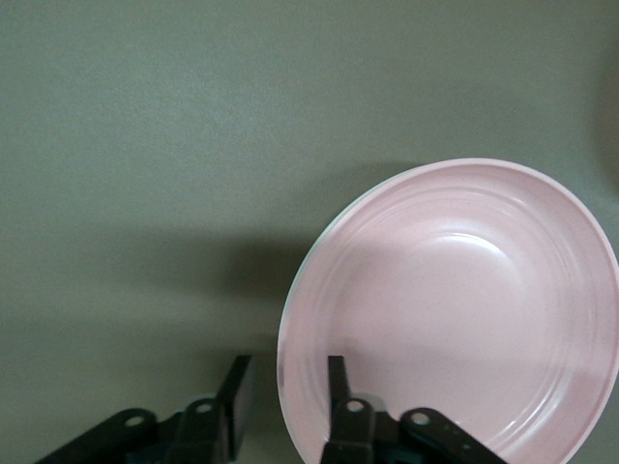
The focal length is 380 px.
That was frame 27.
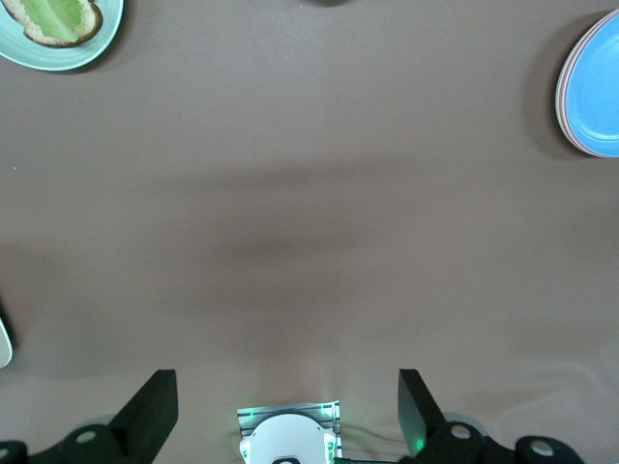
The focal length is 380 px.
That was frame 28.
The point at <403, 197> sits 572 mm from the camera.
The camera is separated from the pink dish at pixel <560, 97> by 515 mm.
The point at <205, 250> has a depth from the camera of 579 mm.
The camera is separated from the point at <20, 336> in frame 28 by 614 mm.
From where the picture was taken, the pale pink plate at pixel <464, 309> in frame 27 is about 219 mm away.
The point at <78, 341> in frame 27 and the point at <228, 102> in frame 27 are 146 mm apart.
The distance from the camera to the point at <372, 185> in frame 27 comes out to 209 mm.
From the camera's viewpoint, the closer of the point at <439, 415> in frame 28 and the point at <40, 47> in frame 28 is the point at <439, 415> in frame 28.
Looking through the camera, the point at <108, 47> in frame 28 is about 470 mm away.
